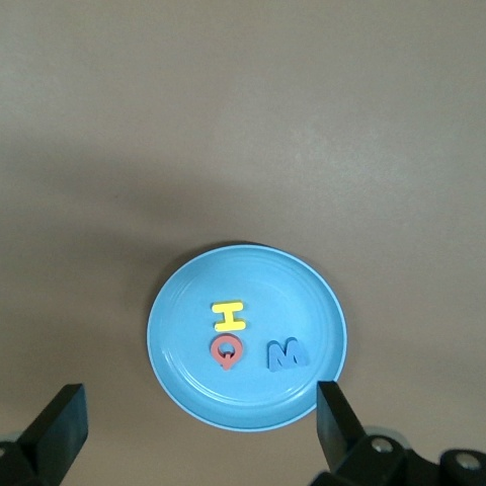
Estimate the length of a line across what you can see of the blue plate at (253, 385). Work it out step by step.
Actual size ≈ 19.6 cm
Edge pixels: (179, 405), (314, 270)
Apparent size = √((314 − 179)² + (405 − 270)²) = 191 px
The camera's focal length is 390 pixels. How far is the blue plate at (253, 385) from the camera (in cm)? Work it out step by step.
Distance from the camera = focal length × actual size ÷ apparent size = 390 × 19.6 ÷ 191 = 40.0 cm
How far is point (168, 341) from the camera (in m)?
0.403
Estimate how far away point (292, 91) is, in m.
0.366
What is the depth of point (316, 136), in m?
0.372
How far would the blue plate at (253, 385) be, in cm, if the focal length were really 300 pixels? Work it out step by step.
Distance from the camera = focal length × actual size ÷ apparent size = 300 × 19.6 ÷ 191 = 30.8 cm
